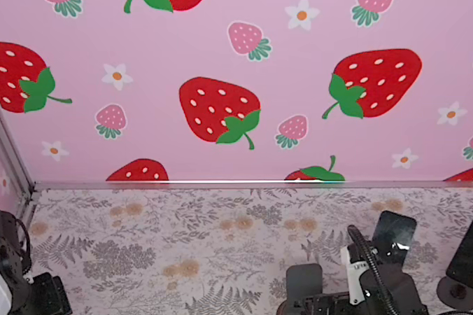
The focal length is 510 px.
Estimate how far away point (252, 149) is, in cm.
120.0
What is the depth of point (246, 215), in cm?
118.1
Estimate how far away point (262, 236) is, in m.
1.14
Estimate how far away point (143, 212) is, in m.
1.18
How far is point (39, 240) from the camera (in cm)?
113.3
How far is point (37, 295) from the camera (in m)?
0.72
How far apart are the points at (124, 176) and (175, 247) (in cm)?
26.3
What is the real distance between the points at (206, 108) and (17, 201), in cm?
53.5
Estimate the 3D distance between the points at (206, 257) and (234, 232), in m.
0.09
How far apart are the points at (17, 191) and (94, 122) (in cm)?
28.4
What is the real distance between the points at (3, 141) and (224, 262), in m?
0.56
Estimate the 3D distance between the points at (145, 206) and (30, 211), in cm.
27.5
